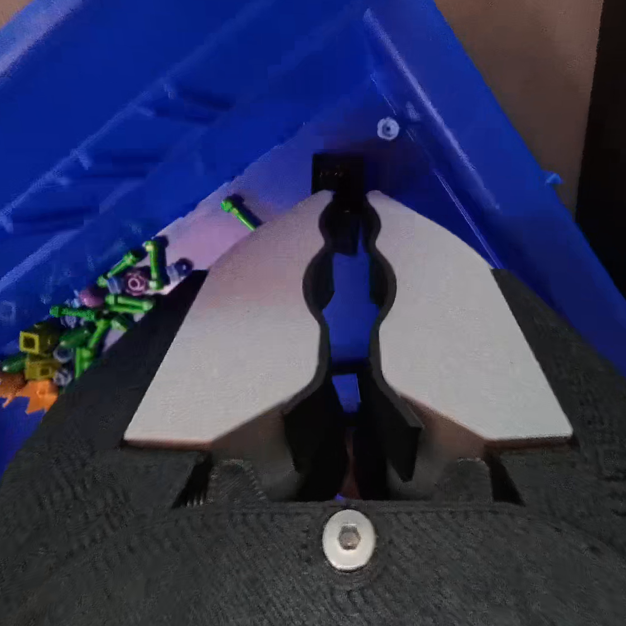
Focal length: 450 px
**Okay, the surface at column 211, row 114 versus the surface at column 289, row 165: which one's closer to the camera?**
The closer one is the surface at column 211, row 114.

**Need depth of the surface at column 58, row 364 from the camera.**
198 mm or so.

**Is the surface at column 176, row 115 or is the surface at column 54, row 441 the farther one from the camera?**
Looks like the surface at column 176, row 115.

